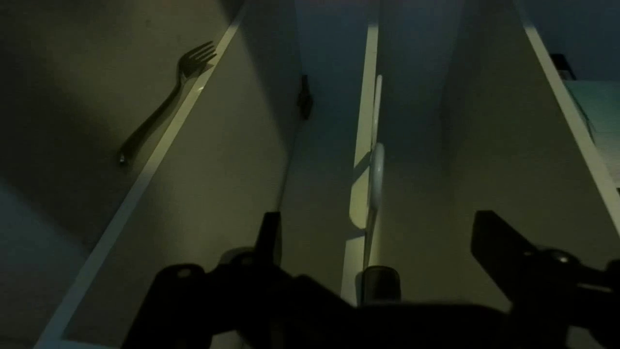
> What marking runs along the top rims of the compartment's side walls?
A pale, straight strip runs along the top rims of the side walls.
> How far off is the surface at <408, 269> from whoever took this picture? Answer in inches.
26.6 inches
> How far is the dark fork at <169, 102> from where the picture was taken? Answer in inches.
13.6 inches
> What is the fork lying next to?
The fork is lying next to the pale edge of an open, box-like compartment.
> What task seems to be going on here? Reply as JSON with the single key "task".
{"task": "possibly putting away or picking up cutlery"}
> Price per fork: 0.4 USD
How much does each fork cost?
Each fork costs 0.4 USD.
